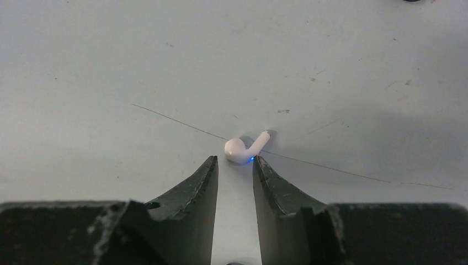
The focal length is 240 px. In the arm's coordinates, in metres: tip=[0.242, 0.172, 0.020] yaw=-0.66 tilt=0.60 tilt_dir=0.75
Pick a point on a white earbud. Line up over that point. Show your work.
White earbud: pixel (239, 154)
Spot straight below the gripper: (233, 156)
Offset right in the picture ≈ 0.004 m
Offset up in the picture ≈ 0.001 m
Picture right, in the arm's axes = (cos(yaw), sin(yaw)) = (cos(-0.66), sin(-0.66)) = (0.790, -0.613)
Picture up, in the arm's axes = (-sin(yaw), cos(yaw)) = (0.613, 0.790)
Move = offset right × picture right + offset up × picture up = 0.004 × (0.790, -0.613) + 0.001 × (0.613, 0.790) = (0.004, -0.002) m
Goal = tip + move = (0.242, 0.172) + (0.004, -0.002) = (0.246, 0.170) m
Length of the move = √(0.004² + (-0.002)²) = 0.004 m
Lined up before the move (within 0.02 m)? 0.004 < 0.02, so yes
